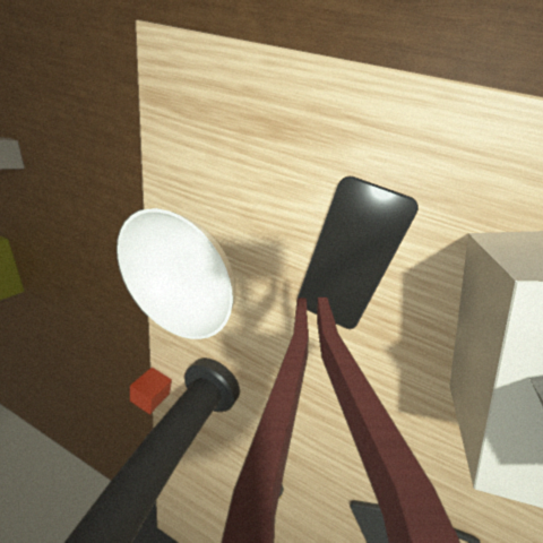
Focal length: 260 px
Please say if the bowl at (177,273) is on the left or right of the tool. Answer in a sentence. For alignment with the bowl at (177,273), the direction of travel is left.
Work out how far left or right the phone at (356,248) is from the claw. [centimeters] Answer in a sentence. Measured sideways from the fingers, the position of the phone at (356,248) is 5.0 cm right.
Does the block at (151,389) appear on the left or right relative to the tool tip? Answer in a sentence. For alignment with the block at (151,389), the direction of travel is left.
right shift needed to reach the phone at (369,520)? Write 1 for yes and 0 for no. 1
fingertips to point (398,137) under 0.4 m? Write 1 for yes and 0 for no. 1
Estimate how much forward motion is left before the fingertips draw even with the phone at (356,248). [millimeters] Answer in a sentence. Measured along the approach axis, the fingertips are short of the phone at (356,248) by 108 mm.
